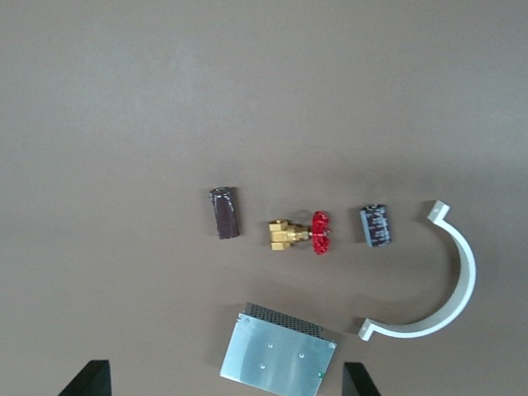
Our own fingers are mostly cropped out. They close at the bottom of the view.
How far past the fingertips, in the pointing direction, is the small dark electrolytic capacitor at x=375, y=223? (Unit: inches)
Approx. 12.1 in.
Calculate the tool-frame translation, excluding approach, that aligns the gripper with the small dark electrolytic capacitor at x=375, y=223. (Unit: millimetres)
It's 157 mm right and 48 mm up.
